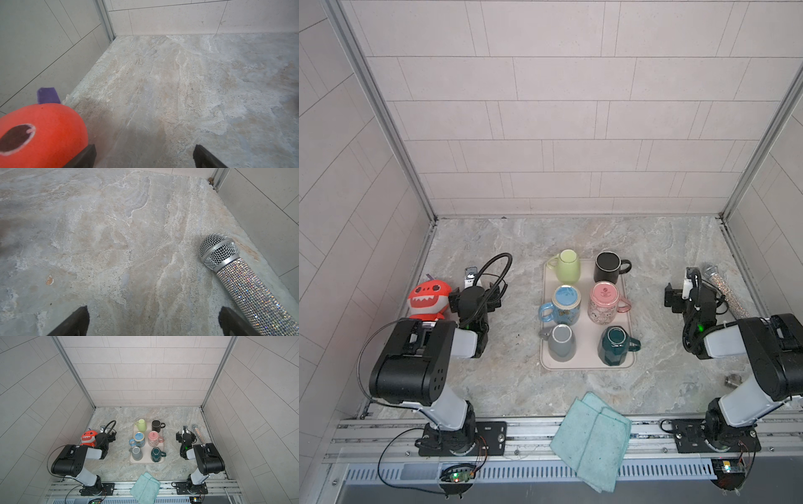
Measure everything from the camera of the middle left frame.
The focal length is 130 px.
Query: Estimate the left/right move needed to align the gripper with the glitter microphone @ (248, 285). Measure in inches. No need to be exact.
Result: 4 inches right
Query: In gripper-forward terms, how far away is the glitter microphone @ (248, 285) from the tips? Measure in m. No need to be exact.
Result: approx. 0.06 meters
